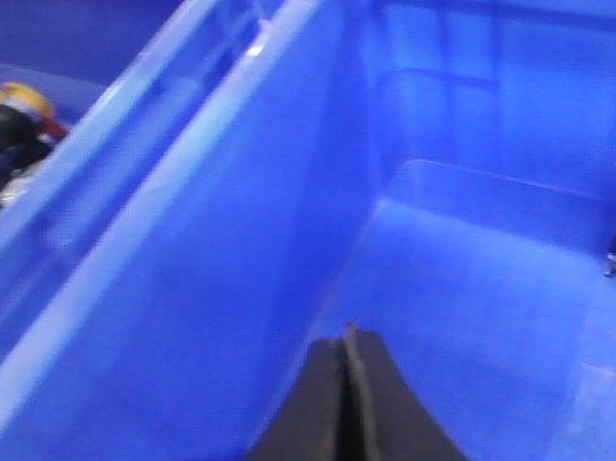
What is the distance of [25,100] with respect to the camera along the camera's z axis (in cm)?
50.0

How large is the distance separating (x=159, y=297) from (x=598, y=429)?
212 millimetres

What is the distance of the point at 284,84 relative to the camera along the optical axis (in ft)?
0.988

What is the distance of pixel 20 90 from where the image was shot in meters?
0.501

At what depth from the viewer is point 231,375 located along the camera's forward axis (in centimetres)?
31.5

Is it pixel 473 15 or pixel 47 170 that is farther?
pixel 473 15

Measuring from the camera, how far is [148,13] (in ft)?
1.508

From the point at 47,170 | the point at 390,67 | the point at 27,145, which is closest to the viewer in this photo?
the point at 47,170

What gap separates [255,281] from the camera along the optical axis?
0.316 m

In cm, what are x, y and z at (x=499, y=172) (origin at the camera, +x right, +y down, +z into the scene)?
(11.7, -3.5, 41.0)

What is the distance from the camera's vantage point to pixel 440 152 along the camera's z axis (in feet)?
1.384

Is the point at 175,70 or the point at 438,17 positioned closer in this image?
the point at 175,70

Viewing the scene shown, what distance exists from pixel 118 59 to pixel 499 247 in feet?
1.051

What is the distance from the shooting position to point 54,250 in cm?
27.7

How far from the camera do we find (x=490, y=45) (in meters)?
0.341

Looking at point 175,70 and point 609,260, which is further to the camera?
point 609,260

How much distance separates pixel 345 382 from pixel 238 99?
202mm

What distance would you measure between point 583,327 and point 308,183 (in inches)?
6.28

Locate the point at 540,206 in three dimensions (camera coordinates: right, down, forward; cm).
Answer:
(13.6, -1.4, 39.4)

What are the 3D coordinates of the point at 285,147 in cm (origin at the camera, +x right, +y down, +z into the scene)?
(-1.0, -3.8, 31.4)

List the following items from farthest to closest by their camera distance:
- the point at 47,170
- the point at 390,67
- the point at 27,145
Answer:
the point at 27,145 > the point at 390,67 > the point at 47,170

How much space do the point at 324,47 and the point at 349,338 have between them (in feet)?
0.774

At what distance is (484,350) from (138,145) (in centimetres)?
20.0
